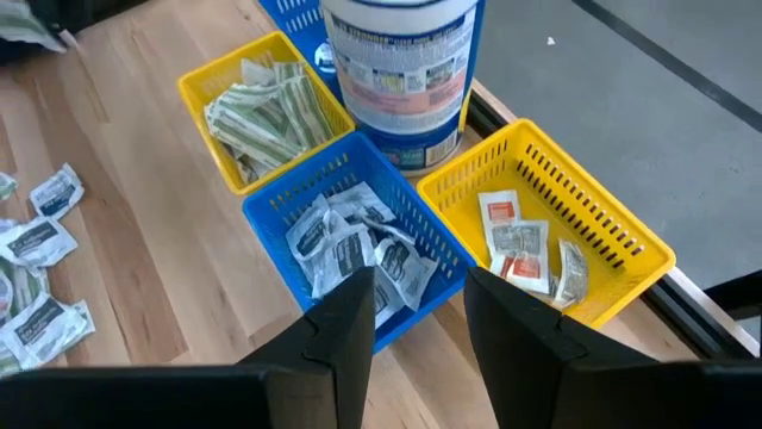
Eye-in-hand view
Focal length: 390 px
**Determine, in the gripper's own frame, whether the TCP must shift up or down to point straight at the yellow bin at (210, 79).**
It's up.

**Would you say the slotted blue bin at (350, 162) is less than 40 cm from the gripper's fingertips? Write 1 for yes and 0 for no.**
1

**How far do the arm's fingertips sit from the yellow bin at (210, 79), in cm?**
About 35.2 cm straight-line.

